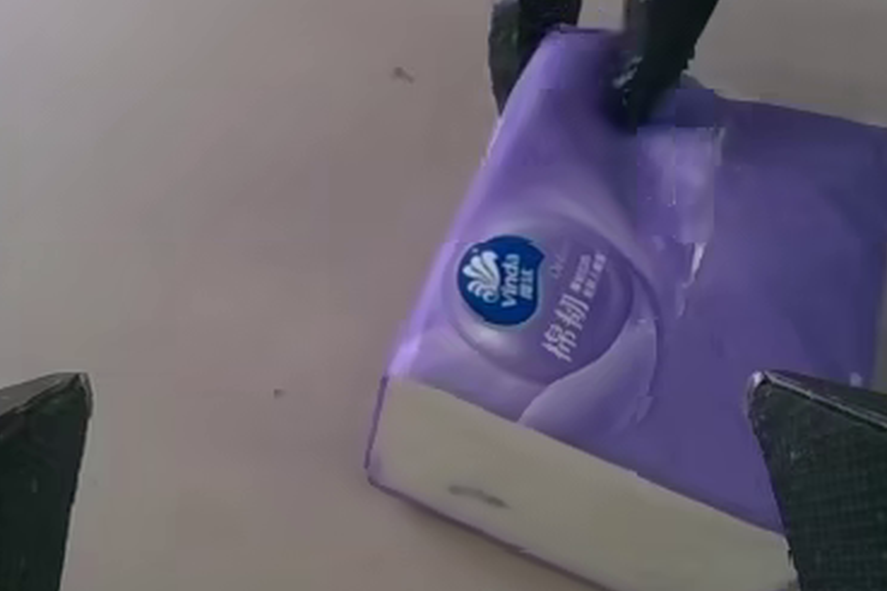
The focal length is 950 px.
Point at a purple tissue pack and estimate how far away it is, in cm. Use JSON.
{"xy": [614, 284], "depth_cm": 17.8}
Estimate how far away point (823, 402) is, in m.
0.09
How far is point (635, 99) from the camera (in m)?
0.21
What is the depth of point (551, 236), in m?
0.18
